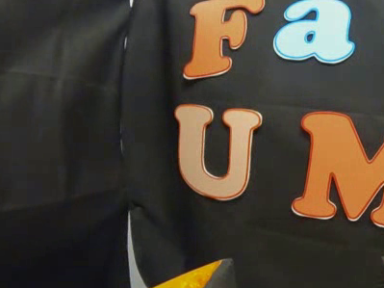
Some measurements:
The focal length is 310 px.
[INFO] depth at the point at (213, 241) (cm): 95.1
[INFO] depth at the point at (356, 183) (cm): 66.9
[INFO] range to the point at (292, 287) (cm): 78.3
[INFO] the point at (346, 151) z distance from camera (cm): 68.3
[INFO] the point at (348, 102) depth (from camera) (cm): 68.7
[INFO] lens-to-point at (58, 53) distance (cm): 88.8
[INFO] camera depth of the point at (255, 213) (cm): 85.3
